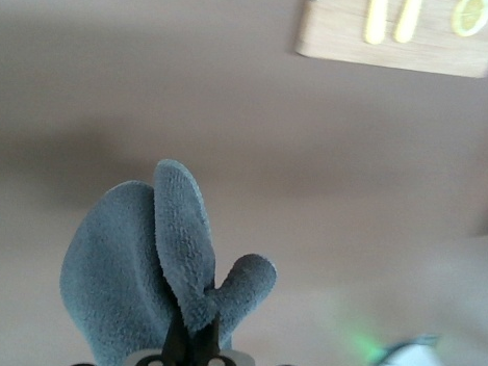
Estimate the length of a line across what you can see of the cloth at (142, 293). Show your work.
Actual size ~ 6.0 cm
Endpoints: (87, 343), (210, 232)
Size in pixels = sqrt((210 - 87)**2 + (343 - 232)**2) = 166 px
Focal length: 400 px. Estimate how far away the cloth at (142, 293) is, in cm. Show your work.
Depth = focal length * actual size / size in pixels = 400 * 6.0 / 166 = 14.5 cm
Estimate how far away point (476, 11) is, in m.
0.54
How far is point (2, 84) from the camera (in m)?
0.38
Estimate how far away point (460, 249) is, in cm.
83.9
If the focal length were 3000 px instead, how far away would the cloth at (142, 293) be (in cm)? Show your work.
Depth = focal length * actual size / size in pixels = 3000 * 6.0 / 166 = 108.4 cm
